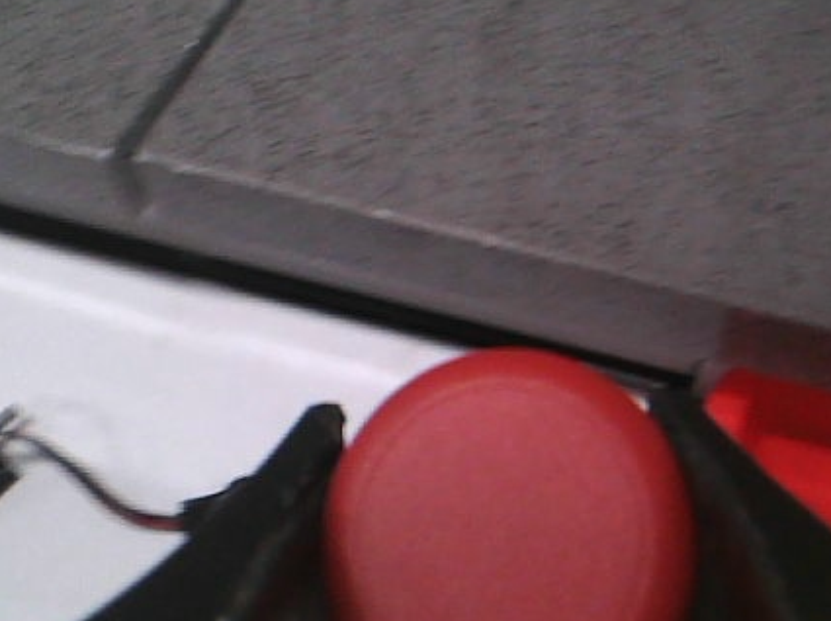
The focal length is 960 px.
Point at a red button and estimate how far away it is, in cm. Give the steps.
Location: (511, 543)
Endpoints: (327, 525), (693, 525)
Span in pixels = 693 - 327 = 366 px
Physical span ≈ 3.5 cm
Depth = focal length * physical span / span in pixels = 960 * 3.5 / 366 = 9.2 cm
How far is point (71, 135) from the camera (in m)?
0.355
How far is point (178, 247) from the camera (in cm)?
42.3
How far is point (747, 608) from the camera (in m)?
0.075
